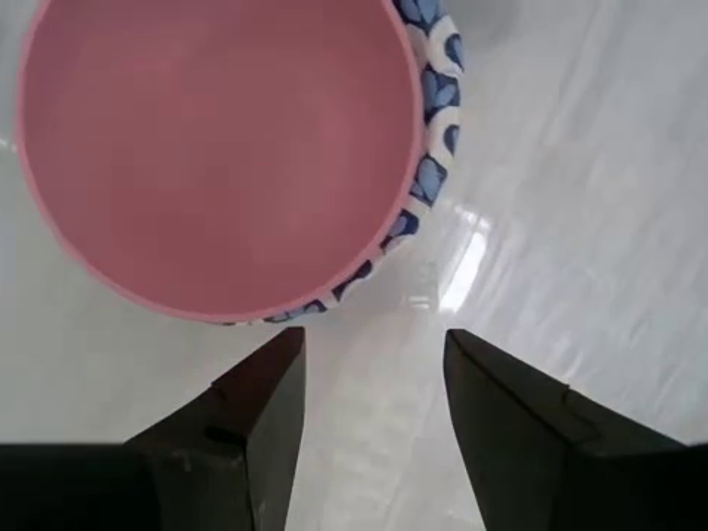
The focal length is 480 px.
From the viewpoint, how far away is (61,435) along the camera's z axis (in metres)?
0.265

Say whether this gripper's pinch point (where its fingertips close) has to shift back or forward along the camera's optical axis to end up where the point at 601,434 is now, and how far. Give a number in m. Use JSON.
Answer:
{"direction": "back", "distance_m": 0.046}

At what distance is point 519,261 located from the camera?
275 mm

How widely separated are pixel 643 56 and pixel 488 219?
0.421 feet

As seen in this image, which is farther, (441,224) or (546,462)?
(441,224)

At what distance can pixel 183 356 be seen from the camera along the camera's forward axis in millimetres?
267

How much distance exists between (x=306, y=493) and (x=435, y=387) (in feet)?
0.319

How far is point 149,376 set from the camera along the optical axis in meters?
0.267

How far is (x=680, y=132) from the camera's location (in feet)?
0.923

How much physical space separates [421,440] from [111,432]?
7.09 inches

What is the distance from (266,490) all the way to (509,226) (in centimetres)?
23.3

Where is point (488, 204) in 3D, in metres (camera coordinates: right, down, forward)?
(0.075, -0.034, 0.272)

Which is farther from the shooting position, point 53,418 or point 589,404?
point 53,418

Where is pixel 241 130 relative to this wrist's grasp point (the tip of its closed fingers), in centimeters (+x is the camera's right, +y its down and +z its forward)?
(-5.9, -8.5, 12.0)

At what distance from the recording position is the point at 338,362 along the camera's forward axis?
273 mm

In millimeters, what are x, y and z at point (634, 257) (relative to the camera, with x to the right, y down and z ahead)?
(160, -5, 281)

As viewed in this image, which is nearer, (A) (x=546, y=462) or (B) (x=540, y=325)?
(A) (x=546, y=462)

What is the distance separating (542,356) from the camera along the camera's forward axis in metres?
0.276

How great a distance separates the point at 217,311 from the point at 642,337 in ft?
0.792

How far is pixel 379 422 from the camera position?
10.84 inches

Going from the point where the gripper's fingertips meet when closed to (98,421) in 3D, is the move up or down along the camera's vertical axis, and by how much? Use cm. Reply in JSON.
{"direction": "down", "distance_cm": 7.2}

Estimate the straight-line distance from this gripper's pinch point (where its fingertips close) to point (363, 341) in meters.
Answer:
0.166

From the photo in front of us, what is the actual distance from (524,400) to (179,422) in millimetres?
50

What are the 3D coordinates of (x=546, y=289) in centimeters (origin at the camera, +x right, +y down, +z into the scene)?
(10.8, 1.4, 27.6)

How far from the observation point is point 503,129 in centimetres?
27.4
